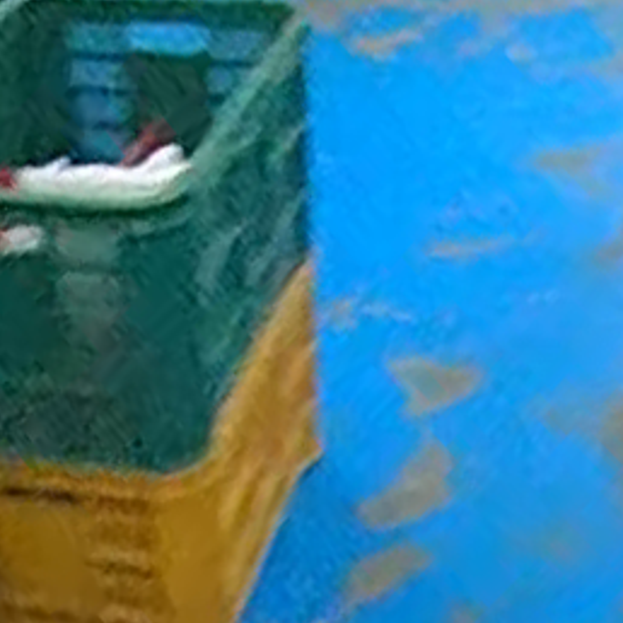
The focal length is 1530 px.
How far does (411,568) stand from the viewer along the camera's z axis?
1781mm

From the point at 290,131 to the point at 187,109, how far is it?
0.667ft

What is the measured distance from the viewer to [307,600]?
173.9 cm

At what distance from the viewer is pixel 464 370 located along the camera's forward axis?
2086 mm

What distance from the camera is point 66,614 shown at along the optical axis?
164.6 centimetres

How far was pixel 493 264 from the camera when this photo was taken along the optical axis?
2269 millimetres

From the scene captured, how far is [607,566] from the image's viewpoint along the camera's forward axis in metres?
1.789

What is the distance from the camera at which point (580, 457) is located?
1977mm

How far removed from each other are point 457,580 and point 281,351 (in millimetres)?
339

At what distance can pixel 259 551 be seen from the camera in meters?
1.710

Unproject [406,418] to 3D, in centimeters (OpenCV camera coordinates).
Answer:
(12.3, 13.9, 198.1)

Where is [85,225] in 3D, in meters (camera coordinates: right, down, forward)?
(-0.204, -0.077, 1.388)

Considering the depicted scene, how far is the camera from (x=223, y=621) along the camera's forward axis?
5.407 feet

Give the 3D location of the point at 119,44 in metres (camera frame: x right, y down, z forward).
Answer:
(-0.214, -0.295, 1.733)
